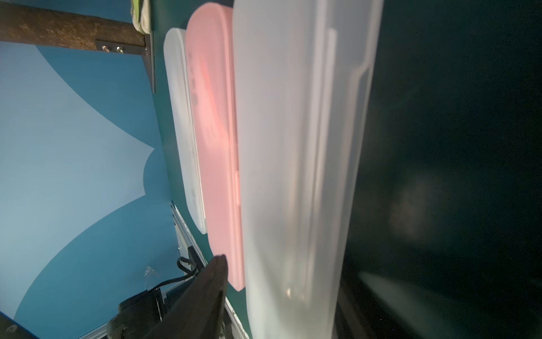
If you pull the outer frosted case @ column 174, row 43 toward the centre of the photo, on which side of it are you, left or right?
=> right
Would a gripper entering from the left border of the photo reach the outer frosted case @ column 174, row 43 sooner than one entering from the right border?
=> yes
